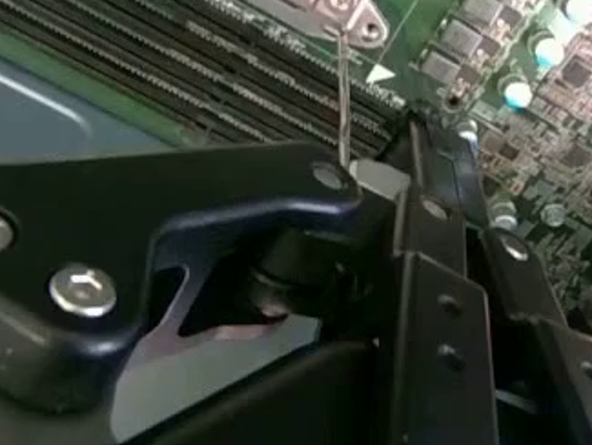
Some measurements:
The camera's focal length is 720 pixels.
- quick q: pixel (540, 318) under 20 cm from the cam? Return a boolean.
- true
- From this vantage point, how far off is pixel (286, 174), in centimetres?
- 11.1 cm
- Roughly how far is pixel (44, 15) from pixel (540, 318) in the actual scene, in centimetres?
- 17.0 cm
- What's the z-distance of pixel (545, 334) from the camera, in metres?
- 0.098 m
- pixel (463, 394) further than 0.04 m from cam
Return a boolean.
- true
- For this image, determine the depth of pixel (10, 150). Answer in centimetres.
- 20.0 cm
